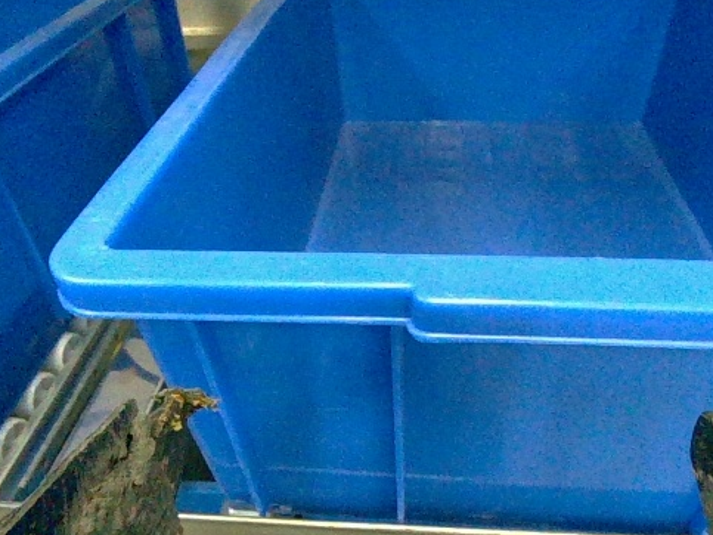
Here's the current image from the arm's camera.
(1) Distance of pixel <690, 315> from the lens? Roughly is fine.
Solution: about 0.15 m
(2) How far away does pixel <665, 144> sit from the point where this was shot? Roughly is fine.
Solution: about 0.54 m
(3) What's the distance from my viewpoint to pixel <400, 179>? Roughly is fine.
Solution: about 0.55 m
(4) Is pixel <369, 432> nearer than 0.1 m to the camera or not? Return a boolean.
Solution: false
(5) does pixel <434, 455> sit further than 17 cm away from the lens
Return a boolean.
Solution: true
